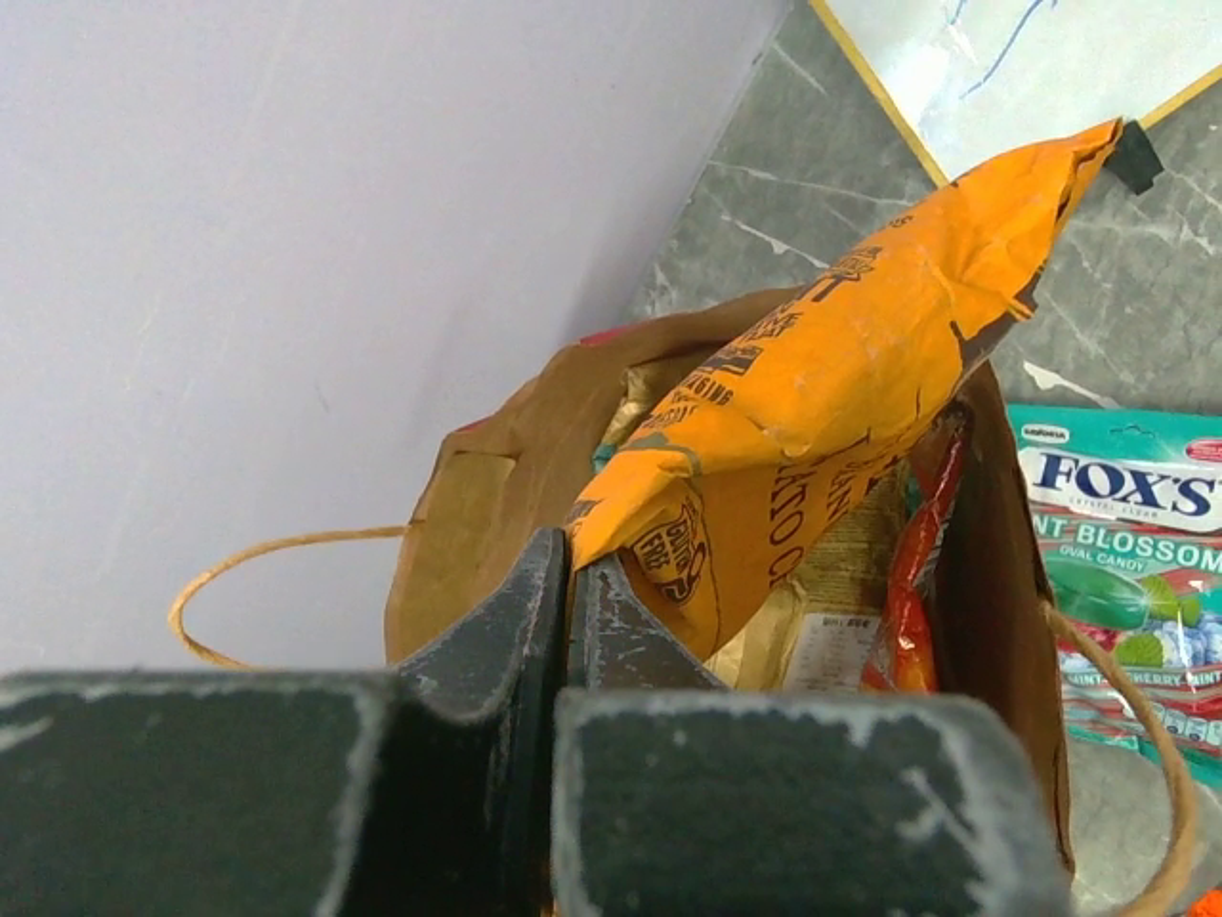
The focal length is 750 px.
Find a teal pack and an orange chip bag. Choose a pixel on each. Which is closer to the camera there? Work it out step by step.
Teal pack: pixel (1121, 482), depth ≈ 37.6 cm
Orange chip bag: pixel (783, 428), depth ≈ 14.2 cm
Depths: 14.2 < 37.6
Closer: orange chip bag
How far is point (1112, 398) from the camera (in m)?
0.407
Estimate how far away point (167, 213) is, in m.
0.342
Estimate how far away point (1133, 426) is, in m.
0.381
